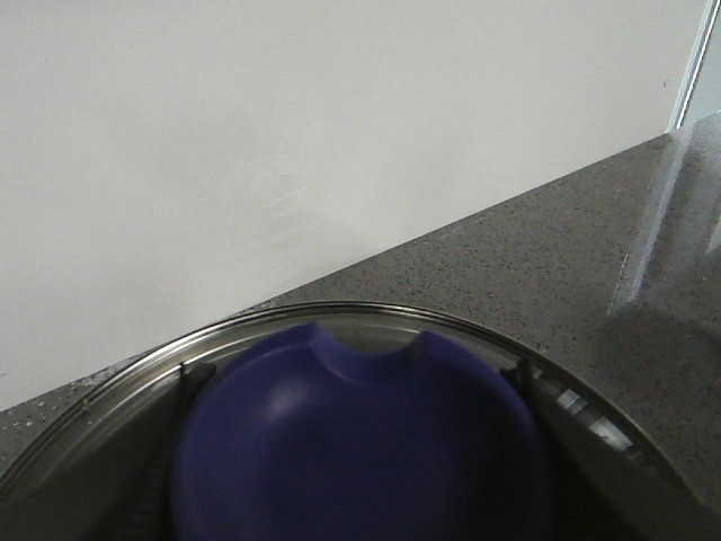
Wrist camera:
So how far away from us is the point at (199, 402) in this picture?
=> 83 millimetres
Work out how far the point at (500, 83) is from the camera's viewpoint.
=> 448 millimetres
Looking at this photo, is the point at (563, 290) or the point at (24, 300) farther from where the picture was taken?
=> the point at (563, 290)
How far is the point at (568, 78) from where the picture was taken?
=> 494 millimetres
depth check: the point at (575, 123) vs the point at (345, 187), which is farther
=> the point at (575, 123)
